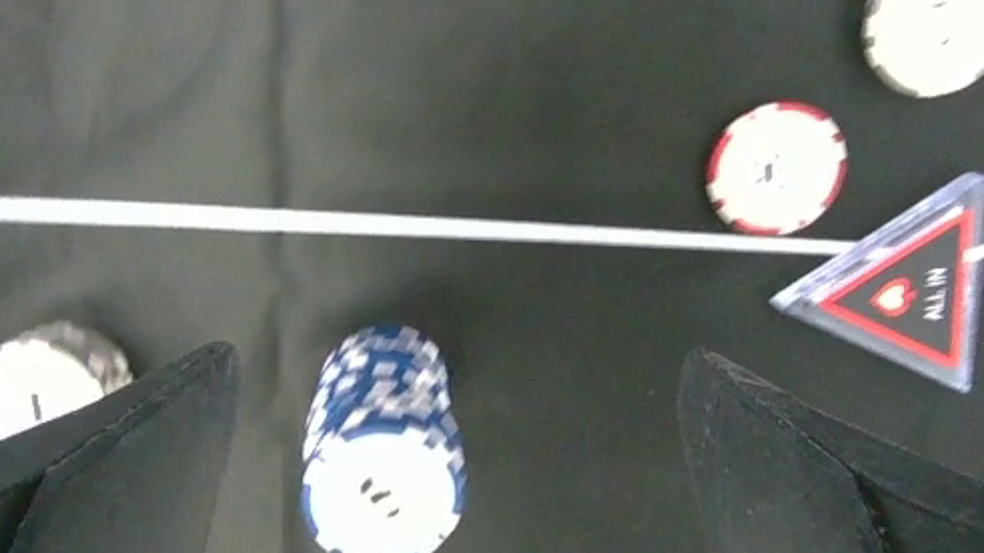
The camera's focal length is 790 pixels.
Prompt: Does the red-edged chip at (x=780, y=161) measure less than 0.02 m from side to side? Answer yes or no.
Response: no

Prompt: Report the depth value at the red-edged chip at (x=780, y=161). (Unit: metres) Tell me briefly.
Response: About 0.235 m from the camera.

